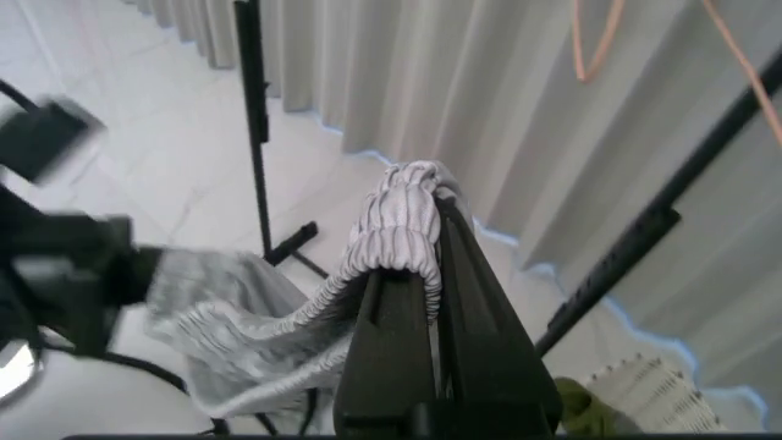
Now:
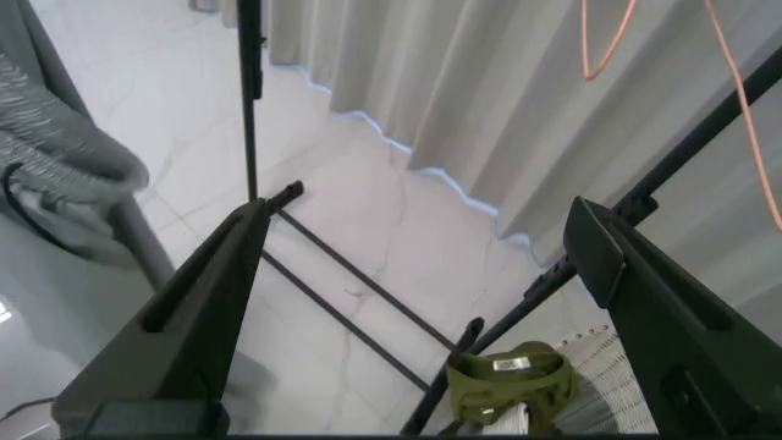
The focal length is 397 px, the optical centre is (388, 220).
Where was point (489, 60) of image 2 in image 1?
[494, 90]
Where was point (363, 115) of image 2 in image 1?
[375, 154]
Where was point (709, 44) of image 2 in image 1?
[719, 53]
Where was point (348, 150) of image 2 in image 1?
[362, 189]
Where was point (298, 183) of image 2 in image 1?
[312, 224]
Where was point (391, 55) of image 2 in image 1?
[398, 94]
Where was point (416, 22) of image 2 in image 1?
[419, 60]
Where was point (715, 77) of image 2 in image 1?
[730, 85]
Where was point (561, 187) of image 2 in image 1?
[582, 210]
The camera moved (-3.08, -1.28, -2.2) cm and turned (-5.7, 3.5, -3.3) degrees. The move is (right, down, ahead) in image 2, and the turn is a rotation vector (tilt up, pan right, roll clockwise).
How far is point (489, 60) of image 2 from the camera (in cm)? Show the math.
Same point in image 1: (494, 90)
Lens distortion: small
Without the rotation = (494, 90) rotated by (5.7, -3.5, 3.3) degrees = (480, 53)
Shift in x = 480 - 489 = -9 px, too small to triangulate
Estimated depth: about 116.9 cm
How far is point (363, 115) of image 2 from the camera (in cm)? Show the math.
Same point in image 1: (375, 154)
Lens distortion: small
Without the rotation = (375, 154) rotated by (5.7, -3.5, 3.3) degrees = (355, 111)
Shift in x = 355 - 363 = -8 px, too small to triangulate
Estimated depth: about 160.9 cm
